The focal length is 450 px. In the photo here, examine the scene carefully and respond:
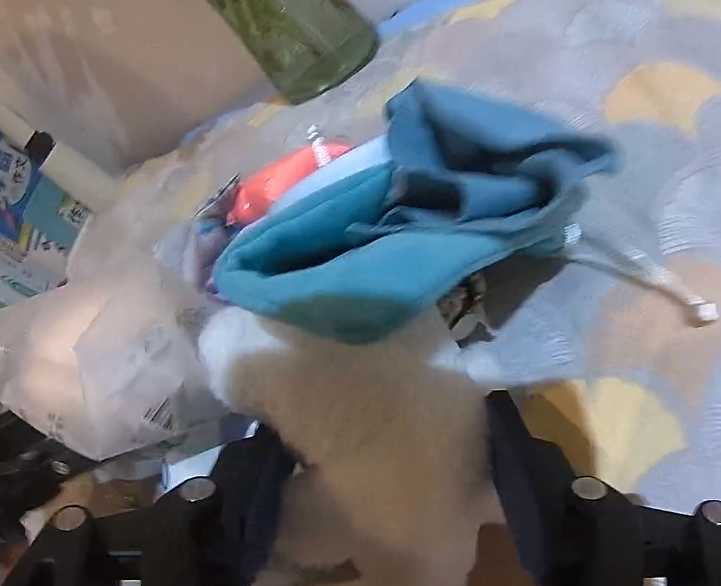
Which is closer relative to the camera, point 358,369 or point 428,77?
point 358,369

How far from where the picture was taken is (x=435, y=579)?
0.102m

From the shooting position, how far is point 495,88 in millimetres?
207

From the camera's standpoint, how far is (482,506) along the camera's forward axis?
0.361 ft

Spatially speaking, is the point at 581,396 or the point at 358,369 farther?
the point at 581,396

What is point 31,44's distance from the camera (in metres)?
0.346

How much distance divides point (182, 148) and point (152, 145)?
3.54 inches

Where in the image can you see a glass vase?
[302, 37]

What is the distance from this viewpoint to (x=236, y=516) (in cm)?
7.4

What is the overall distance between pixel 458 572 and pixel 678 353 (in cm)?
9.0

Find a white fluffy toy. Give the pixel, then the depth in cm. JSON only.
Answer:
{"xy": [382, 448], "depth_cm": 10.0}

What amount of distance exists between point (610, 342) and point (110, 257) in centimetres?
41.4

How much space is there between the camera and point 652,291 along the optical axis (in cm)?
12.3

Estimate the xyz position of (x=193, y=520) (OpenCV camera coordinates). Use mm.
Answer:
(-30, 40, 69)

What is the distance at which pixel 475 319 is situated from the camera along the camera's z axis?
0.513 feet

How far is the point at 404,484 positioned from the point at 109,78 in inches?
19.78

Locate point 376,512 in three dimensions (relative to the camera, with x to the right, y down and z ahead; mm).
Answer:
(3, 54, 102)

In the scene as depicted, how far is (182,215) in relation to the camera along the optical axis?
0.338 metres

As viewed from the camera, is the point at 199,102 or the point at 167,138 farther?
the point at 167,138
